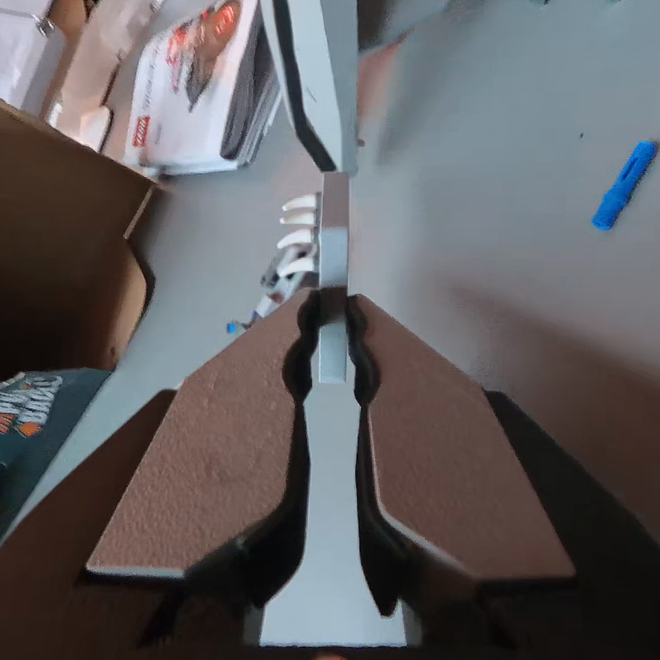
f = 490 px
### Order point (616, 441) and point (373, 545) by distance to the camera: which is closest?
point (373, 545)

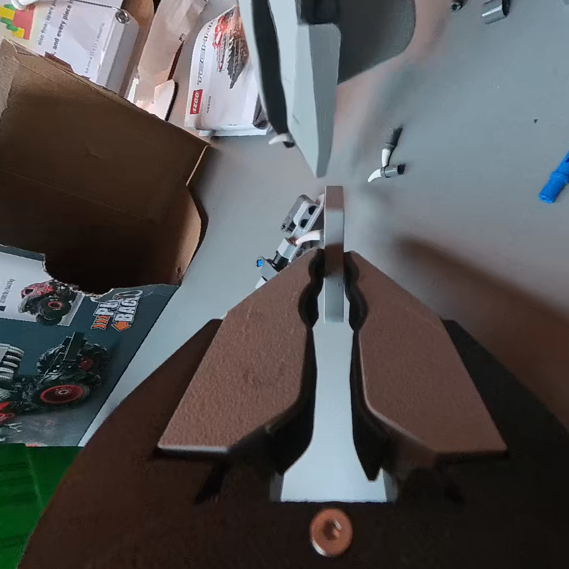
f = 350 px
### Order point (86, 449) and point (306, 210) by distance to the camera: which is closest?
point (86, 449)

